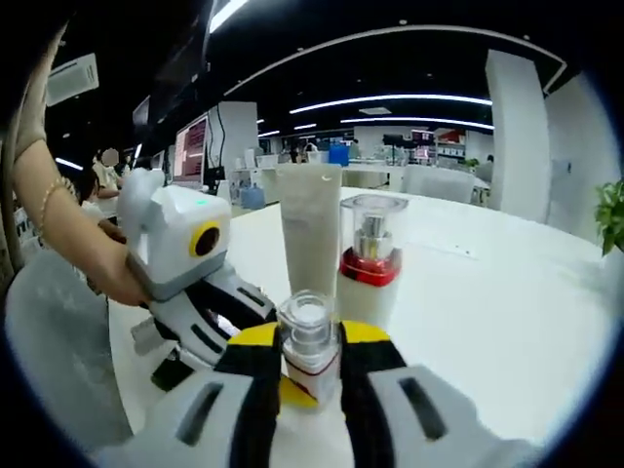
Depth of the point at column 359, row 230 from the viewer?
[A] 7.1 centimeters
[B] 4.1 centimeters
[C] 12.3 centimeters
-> [C]
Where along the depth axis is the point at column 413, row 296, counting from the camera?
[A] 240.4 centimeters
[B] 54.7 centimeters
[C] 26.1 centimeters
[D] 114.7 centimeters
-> [C]
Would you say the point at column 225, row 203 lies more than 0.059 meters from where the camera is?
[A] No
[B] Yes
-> [B]
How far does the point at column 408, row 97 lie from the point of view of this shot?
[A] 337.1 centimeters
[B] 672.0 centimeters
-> [A]
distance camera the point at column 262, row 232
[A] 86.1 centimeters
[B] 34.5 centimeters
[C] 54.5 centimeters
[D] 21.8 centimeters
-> [C]
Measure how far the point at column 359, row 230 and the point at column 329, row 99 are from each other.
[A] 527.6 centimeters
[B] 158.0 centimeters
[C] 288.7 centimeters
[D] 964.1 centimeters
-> [A]
